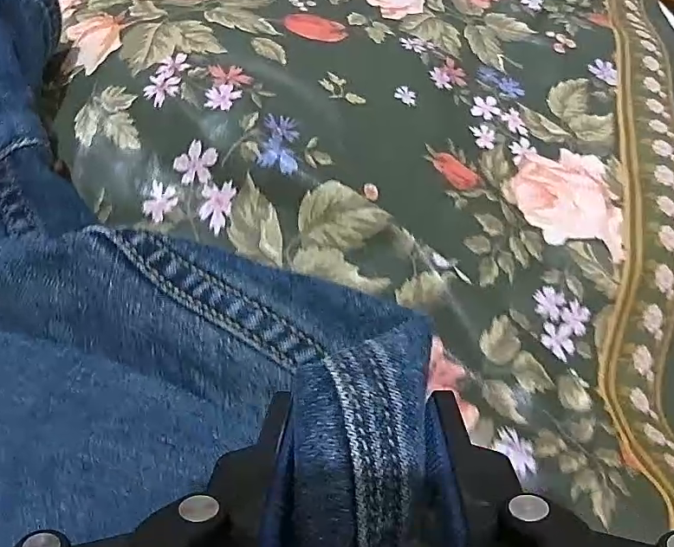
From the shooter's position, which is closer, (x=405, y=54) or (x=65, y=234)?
(x=65, y=234)

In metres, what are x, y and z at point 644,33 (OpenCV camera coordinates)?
(0.199, -0.158, 0.281)

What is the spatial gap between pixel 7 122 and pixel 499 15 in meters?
0.256

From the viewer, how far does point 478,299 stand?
16.3 centimetres

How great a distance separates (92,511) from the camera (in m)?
0.101

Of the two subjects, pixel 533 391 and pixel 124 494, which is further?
pixel 533 391

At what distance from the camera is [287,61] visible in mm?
195

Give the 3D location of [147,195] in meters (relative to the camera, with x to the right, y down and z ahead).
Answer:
(-0.063, -0.026, 0.168)

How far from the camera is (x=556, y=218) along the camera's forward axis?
21.0 cm

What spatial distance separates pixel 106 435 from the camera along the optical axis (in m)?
0.112

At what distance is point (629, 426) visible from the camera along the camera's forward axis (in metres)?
0.166

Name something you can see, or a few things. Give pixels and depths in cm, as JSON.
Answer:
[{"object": "shared green floral bedspread", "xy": [359, 48], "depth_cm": 21.9}]

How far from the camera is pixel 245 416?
0.120m

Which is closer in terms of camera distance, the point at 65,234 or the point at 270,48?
the point at 65,234

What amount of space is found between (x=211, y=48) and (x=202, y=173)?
2.22 inches

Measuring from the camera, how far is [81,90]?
0.179 m

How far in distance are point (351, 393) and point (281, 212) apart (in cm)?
7.7

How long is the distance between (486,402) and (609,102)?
7.68 inches
